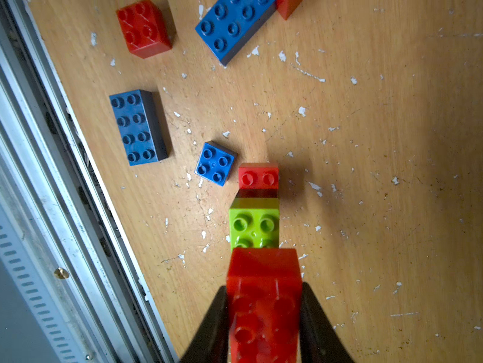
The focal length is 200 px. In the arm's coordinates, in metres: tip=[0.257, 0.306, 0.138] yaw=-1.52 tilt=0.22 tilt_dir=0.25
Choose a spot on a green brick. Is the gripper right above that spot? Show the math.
Green brick: pixel (254, 220)
Where the gripper would land: (258, 296)
Error right in the picture ≈ -0.004 m
Error up in the picture ≈ 0.021 m
Picture right, in the arm's axes = (cos(yaw), sin(yaw)) = (cos(-1.52), sin(-1.52)) = (0.051, -0.999)
Picture up, in the arm's axes = (-sin(yaw), cos(yaw)) = (0.999, 0.051)
Move = error right · picture right + error up · picture up = -0.004 · (0.051, -0.999) + 0.021 · (0.999, 0.051) = (0.021, 0.005) m
New position = tip + move = (0.257, 0.306) + (0.021, 0.005) = (0.278, 0.311) m
Length of the move = √(0.021² + 0.005²) = 0.022 m
Lined up (within 0.02 m)? 0.022 ≥ 0.02, so no
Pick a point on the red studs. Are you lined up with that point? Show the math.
Red studs: pixel (258, 178)
Where the gripper would land: (258, 296)
Error right in the picture ≈ -0.003 m
Error up in the picture ≈ 0.036 m
Picture right, in the arm's axes = (cos(yaw), sin(yaw)) = (cos(-1.52), sin(-1.52)) = (0.051, -0.999)
Picture up, in the arm's axes = (-sin(yaw), cos(yaw)) = (0.999, 0.051)
Move = error right · picture right + error up · picture up = -0.003 · (0.051, -0.999) + 0.036 · (0.999, 0.051) = (0.036, 0.005) m
New position = tip + move = (0.257, 0.306) + (0.036, 0.005) = (0.293, 0.311) m
Length of the move = √(0.036² + 0.005²) = 0.036 m
Lined up (within 0.02 m)? 0.036 ≥ 0.02, so no
